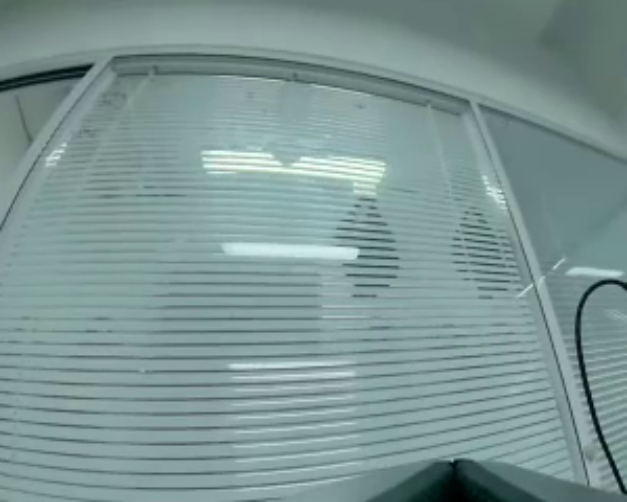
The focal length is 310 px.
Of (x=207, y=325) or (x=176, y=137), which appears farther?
(x=176, y=137)

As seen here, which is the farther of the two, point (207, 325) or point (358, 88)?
point (358, 88)

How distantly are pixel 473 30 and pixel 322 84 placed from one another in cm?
123.2

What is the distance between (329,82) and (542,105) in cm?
98.1

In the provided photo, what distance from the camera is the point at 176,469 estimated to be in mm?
473

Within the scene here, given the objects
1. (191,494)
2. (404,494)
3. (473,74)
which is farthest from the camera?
(473,74)

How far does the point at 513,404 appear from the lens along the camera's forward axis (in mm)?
510

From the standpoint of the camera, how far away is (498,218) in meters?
0.80

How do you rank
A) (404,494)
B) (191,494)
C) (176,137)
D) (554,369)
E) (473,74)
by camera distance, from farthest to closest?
(473,74) > (176,137) > (554,369) > (191,494) > (404,494)

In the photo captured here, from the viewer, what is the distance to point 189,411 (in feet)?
1.73

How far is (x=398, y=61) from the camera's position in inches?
45.91

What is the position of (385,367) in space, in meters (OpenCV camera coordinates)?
(0.126, 0.219, 0.568)

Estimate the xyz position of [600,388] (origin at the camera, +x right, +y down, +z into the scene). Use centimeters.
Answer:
(67.3, 32.7, 49.9)

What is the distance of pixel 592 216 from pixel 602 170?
0.41 meters

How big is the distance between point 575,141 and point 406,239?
1120 mm

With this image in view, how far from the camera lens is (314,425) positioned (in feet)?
1.68

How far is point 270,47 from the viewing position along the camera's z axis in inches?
44.43

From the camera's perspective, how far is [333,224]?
0.75 metres

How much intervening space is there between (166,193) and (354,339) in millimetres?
546

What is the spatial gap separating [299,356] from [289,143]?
1.883ft

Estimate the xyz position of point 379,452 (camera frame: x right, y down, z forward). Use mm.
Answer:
(91, 348, 480)

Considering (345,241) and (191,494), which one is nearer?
(191,494)

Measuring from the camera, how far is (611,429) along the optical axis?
43.4 cm
